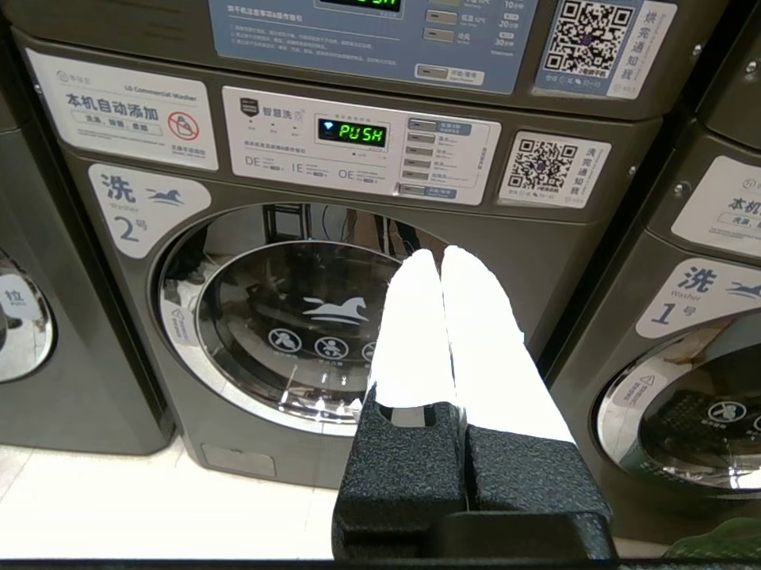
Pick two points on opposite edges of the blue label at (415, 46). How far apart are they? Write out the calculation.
Real size ≈ 27.8 cm
Edges: (216, 46), (525, 46)
Size in the image = 525 − 216 = 309 px
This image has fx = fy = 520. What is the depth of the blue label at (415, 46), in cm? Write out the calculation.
Depth = focal length × real size ÷ size in the image = 520 × 27.8 ÷ 309 = 46.8 cm
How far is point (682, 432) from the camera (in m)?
0.853
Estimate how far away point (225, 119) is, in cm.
52.7
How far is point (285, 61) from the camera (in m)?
0.475
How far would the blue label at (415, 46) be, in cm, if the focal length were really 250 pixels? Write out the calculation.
Depth = focal length × real size ÷ size in the image = 250 × 27.8 ÷ 309 = 22.5 cm
